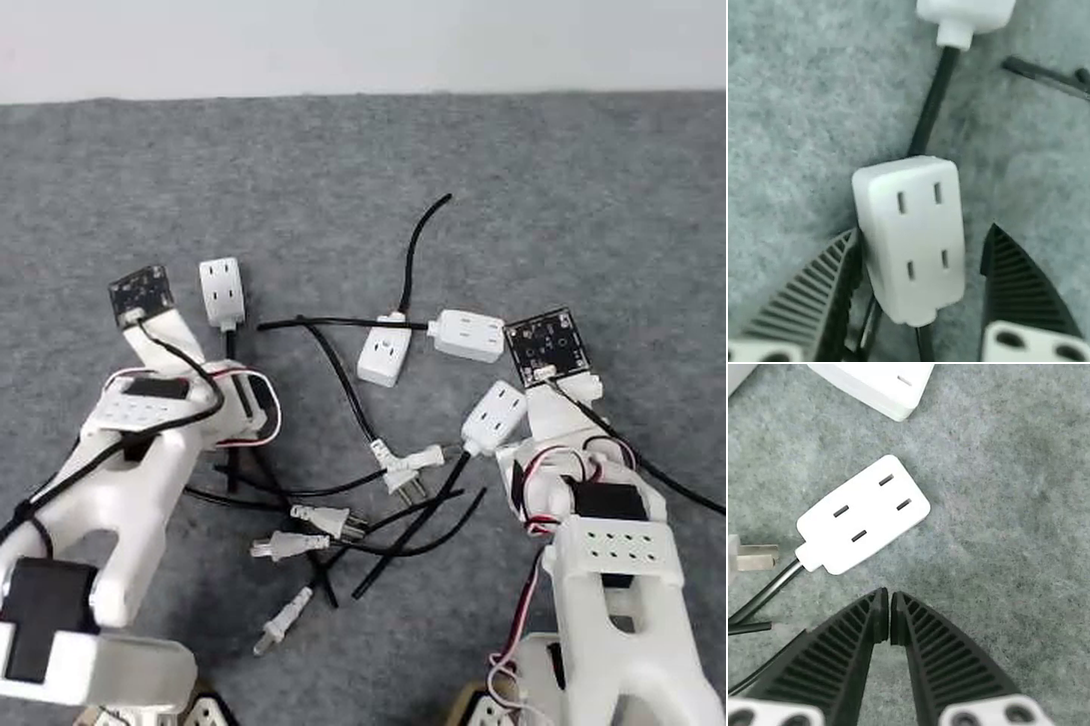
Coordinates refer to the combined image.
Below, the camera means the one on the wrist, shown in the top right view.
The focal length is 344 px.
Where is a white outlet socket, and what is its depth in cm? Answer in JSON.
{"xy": [912, 237], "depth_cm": 12.0}
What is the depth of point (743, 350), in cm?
7.2
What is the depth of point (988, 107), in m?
0.15
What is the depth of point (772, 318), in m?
0.09
